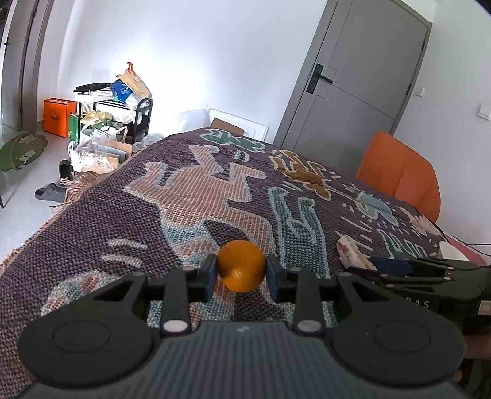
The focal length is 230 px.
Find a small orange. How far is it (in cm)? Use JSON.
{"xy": [241, 262], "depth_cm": 12.9}
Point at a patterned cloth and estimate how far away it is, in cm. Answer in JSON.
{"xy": [196, 191], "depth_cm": 24.7}
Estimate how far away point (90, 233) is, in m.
0.15
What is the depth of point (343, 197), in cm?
37.2
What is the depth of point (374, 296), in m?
0.07
